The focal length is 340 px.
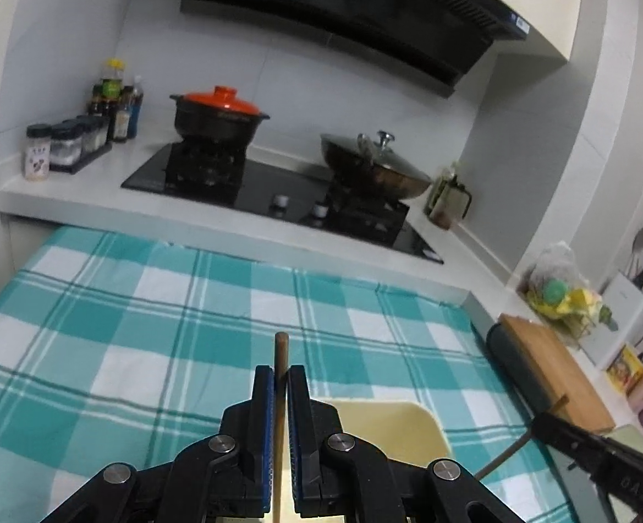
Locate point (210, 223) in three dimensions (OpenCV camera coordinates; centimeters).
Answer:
(-18.9, -6.7, 56.4)

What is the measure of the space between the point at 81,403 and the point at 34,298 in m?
0.189

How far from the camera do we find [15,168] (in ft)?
1.481

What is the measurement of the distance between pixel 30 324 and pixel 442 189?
1.234 metres

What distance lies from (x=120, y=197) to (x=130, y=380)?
1.229 feet

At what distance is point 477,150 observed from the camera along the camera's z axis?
110.0cm

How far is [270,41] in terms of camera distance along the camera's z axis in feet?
2.900

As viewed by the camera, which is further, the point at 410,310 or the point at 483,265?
the point at 483,265

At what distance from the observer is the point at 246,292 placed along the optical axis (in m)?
0.520

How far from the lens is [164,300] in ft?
1.432

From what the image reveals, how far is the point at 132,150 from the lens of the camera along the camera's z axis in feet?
2.594

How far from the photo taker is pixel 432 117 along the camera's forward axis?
3.609 ft

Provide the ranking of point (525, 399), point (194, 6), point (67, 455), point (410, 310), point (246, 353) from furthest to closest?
point (194, 6) > point (410, 310) > point (525, 399) > point (246, 353) > point (67, 455)

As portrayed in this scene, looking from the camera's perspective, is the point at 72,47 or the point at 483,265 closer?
the point at 72,47

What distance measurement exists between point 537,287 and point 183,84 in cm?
119.3

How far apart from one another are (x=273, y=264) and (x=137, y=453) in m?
0.413

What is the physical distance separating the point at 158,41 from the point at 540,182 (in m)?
1.195

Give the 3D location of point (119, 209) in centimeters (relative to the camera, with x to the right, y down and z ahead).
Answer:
(-33.9, -9.5, 49.9)

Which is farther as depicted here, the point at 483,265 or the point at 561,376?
the point at 483,265

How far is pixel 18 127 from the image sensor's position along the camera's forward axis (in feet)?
1.383

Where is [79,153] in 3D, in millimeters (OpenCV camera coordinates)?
(-524, -255, 588)

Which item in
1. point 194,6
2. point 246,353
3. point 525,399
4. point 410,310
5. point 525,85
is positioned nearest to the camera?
point 246,353

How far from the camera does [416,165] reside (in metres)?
1.185
